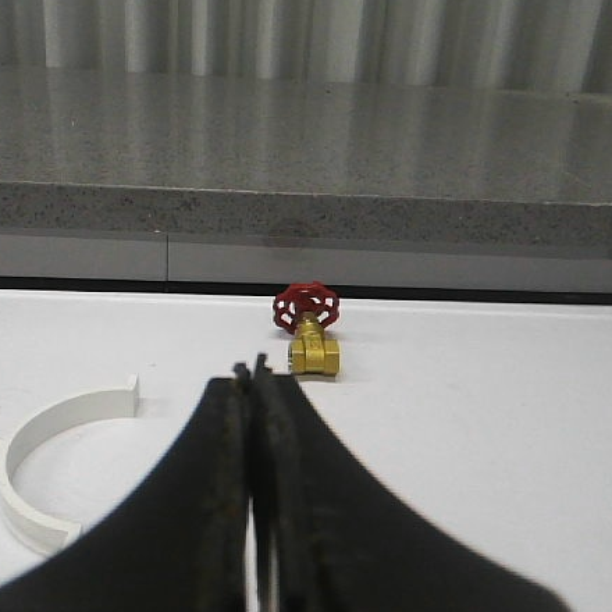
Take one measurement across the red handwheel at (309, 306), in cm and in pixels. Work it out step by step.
Actual span ≈ 5.0 cm
Edge pixels: (274, 311), (338, 302)
Apparent span = √((338 - 274)² + (311 - 302)²) = 65 px
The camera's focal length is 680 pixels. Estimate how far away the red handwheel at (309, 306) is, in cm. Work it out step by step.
Depth = focal length · actual span / apparent span = 680 · 5.0 / 65 = 52.3 cm
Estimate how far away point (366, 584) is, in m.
0.062
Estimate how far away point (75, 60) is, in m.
1.096
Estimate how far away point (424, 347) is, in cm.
53.9
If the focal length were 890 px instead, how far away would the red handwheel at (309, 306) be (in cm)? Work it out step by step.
Depth = focal length · actual span / apparent span = 890 · 5.0 / 65 = 68.5 cm
